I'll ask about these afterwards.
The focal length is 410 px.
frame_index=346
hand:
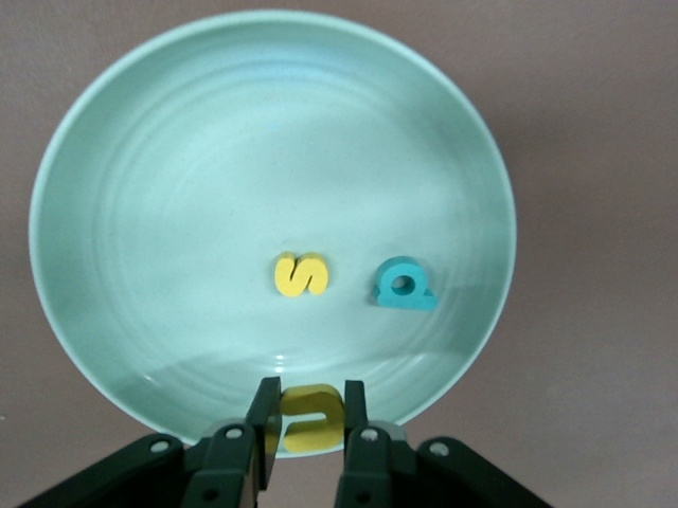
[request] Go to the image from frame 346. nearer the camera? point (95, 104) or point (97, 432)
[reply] Point (95, 104) is closer.
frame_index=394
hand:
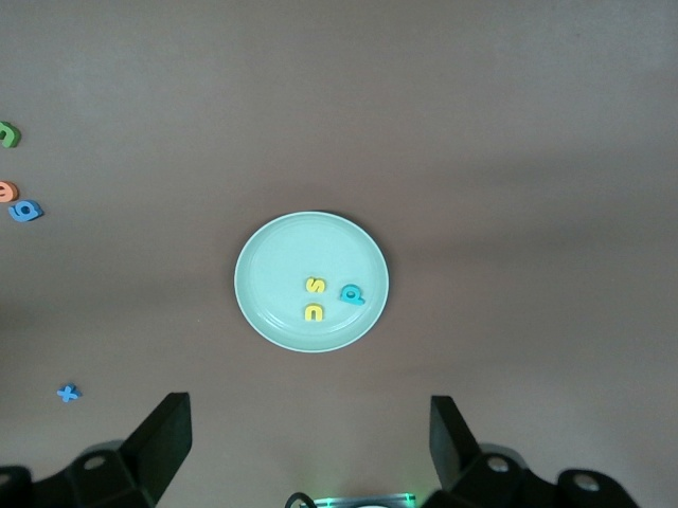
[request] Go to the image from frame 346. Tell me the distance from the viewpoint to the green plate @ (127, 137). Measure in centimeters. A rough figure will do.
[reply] 16 centimetres from the camera.
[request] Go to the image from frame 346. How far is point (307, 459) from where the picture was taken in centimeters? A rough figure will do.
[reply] I'd estimate 25 centimetres.
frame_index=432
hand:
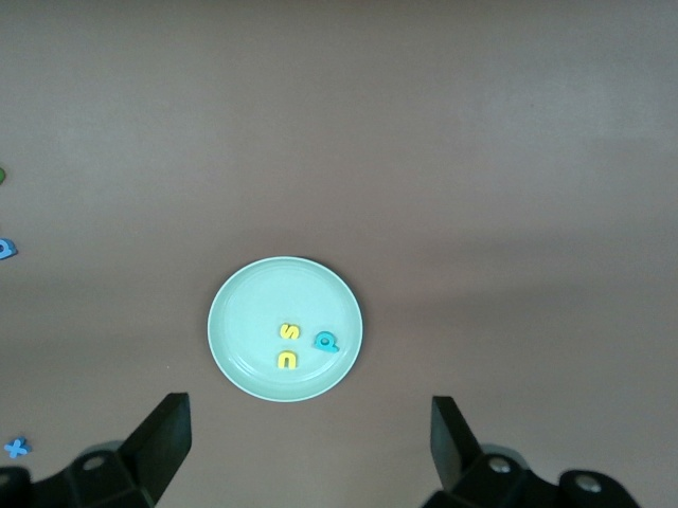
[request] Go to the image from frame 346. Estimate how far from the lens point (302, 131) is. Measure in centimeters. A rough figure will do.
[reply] 17 centimetres from the camera.
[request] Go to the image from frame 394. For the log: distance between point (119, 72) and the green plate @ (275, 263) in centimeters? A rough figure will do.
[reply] It's about 29 centimetres.
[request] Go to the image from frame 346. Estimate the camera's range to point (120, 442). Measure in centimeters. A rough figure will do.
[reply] Approximately 23 centimetres.
